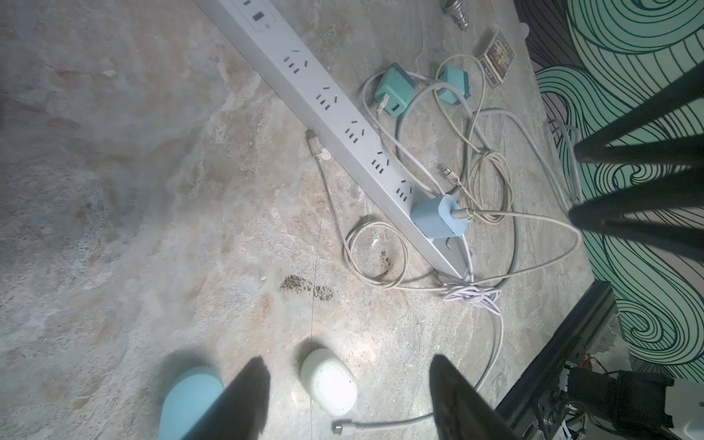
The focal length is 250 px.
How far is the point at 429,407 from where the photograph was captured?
0.308 m

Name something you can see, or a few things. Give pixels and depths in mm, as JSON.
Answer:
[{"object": "white case", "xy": [328, 381], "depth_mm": 230}]

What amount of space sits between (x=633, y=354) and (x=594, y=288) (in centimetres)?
21.1

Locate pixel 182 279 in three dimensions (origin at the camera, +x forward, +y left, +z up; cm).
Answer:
(21.1, 14.1, -4.4)

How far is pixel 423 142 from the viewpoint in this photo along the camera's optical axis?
35.6 cm

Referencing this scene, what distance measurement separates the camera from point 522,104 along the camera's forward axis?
0.492 metres

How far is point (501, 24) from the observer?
19.30 inches

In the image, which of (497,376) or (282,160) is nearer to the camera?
(282,160)

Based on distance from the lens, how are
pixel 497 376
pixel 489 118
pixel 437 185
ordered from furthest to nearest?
pixel 489 118 > pixel 497 376 > pixel 437 185

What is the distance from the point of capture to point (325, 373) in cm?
23.0

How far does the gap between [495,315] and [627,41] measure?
0.556 metres

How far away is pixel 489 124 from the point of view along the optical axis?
16.98 inches

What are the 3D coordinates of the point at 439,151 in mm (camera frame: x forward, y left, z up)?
(368, -138, 102)

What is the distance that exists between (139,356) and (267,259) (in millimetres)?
117

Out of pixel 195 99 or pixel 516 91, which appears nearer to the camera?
pixel 195 99

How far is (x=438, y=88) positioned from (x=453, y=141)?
3.02 inches

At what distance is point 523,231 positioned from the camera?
442mm

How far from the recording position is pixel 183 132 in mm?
224
